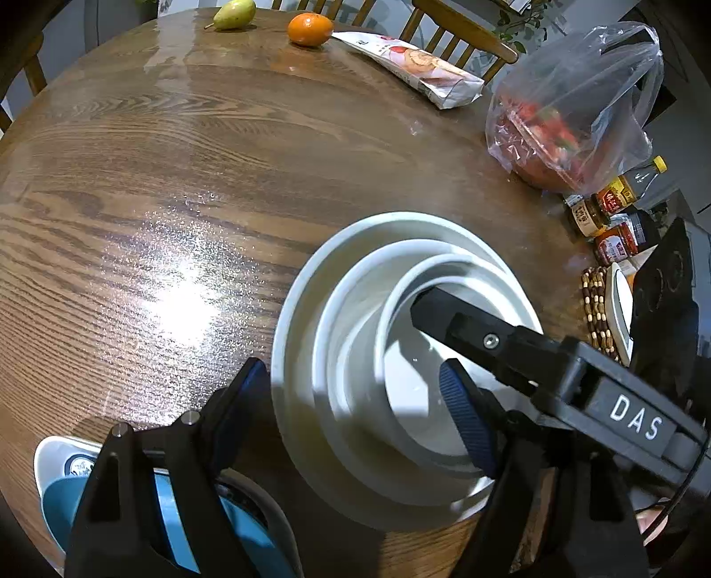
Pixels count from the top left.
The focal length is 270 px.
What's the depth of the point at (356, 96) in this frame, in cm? about 23.5 cm
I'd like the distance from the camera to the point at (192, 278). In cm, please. about 12.7 cm
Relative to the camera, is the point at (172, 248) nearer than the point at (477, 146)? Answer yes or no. yes
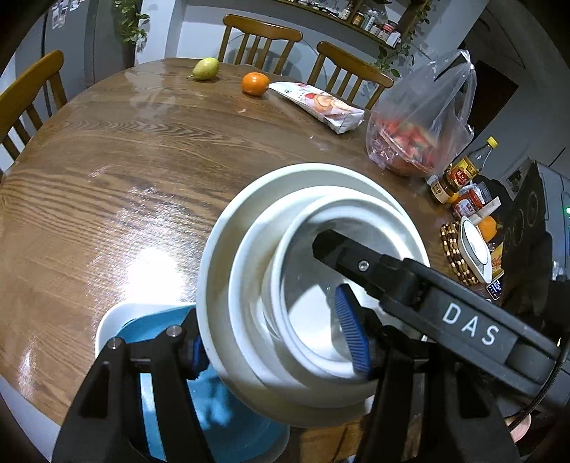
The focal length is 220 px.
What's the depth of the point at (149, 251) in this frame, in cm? about 18.2 cm
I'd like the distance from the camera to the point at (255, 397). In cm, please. about 7.2 cm
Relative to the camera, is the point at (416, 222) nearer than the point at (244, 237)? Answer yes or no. no
